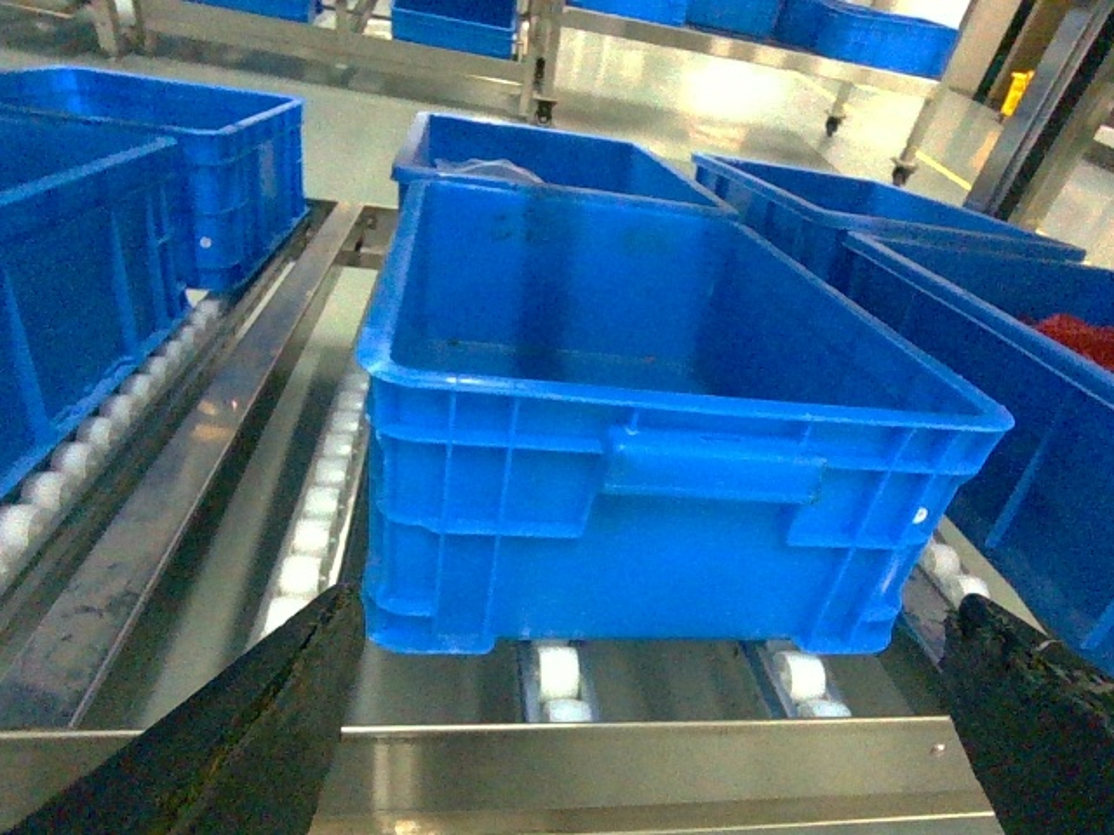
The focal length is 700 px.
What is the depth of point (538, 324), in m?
0.745
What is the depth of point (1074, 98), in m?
0.986
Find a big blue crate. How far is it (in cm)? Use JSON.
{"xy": [648, 434], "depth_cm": 32.0}
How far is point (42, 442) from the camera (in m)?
0.475
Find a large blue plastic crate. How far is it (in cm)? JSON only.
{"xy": [94, 221], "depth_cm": 52.2}
